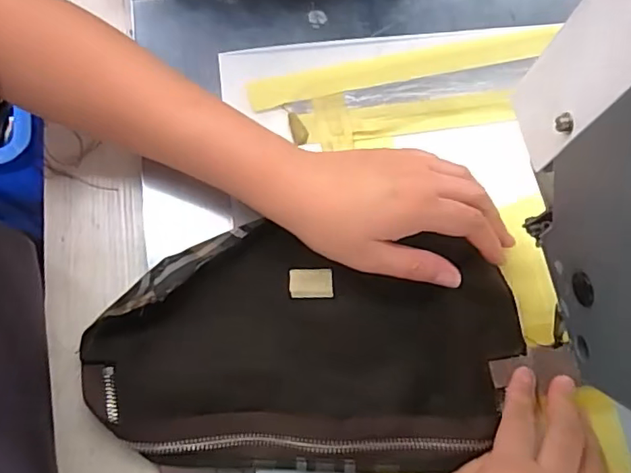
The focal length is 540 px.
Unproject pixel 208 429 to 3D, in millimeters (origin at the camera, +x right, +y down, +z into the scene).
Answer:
(-63, 113, 316)

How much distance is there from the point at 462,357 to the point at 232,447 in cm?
14.9

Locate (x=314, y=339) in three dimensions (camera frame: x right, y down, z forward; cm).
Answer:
(-0.1, 6.4, 33.9)

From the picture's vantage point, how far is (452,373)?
0.34 metres

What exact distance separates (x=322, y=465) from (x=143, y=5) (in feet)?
1.17

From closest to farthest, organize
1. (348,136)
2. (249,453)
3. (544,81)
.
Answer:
(544,81), (249,453), (348,136)

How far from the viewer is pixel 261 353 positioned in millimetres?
336

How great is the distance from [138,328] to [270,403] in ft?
0.32

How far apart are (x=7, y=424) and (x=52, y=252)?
0.14 m

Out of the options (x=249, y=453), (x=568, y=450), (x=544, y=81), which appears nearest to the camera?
(x=544, y=81)

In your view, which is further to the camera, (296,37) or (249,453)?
(296,37)

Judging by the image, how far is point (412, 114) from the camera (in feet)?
1.29

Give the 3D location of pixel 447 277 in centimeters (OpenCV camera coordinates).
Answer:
(7.9, 2.5, 32.8)

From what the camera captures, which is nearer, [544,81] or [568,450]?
[544,81]

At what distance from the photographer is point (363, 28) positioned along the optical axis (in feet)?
1.36

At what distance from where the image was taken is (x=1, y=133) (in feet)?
2.10

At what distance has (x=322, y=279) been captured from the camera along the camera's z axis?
34.7 centimetres

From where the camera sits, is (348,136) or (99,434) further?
(348,136)

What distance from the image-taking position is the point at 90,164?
14.89 inches

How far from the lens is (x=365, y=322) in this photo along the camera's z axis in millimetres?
342

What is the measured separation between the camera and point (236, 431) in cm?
31.9

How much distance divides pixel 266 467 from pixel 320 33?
0.30 metres

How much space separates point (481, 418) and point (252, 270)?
0.535ft
